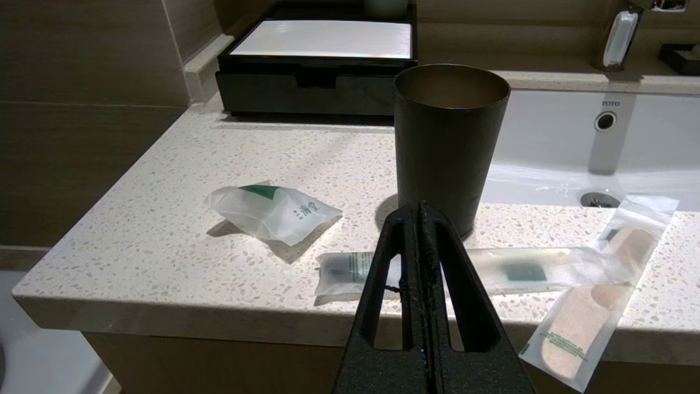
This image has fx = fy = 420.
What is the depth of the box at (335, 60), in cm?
45.2
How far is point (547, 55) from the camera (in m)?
0.65
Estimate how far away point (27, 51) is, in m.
0.49
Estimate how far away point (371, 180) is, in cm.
38.9
